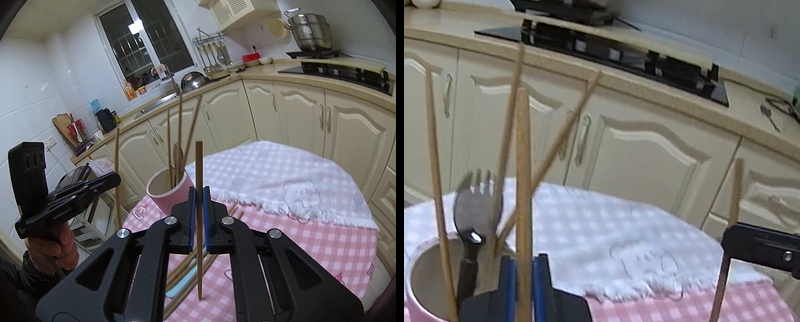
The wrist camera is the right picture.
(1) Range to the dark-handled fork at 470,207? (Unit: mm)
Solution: About 224 mm
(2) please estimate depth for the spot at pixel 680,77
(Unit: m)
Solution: About 1.008 m
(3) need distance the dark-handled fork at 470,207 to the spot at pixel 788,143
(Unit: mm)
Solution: About 789 mm
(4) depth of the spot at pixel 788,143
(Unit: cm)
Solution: About 79.3 cm
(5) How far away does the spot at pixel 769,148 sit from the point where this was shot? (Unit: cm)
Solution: About 81.7 cm
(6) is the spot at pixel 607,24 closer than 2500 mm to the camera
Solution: Yes
